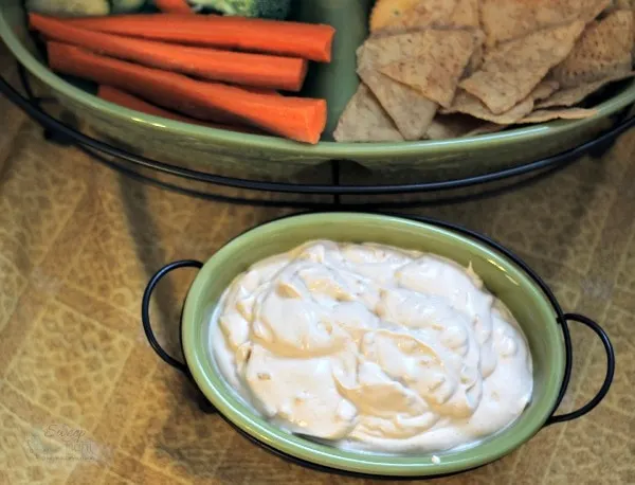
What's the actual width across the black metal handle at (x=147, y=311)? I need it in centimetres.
That'd be about 3.7 centimetres.
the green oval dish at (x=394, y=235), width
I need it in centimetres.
About 10.1 centimetres across.
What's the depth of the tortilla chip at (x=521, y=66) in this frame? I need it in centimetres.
Around 49.1 centimetres.
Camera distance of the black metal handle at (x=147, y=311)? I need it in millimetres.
465 millimetres.
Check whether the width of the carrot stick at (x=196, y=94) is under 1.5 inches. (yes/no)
Yes
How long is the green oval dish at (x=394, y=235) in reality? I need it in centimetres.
Best guess, 15.2 centimetres.
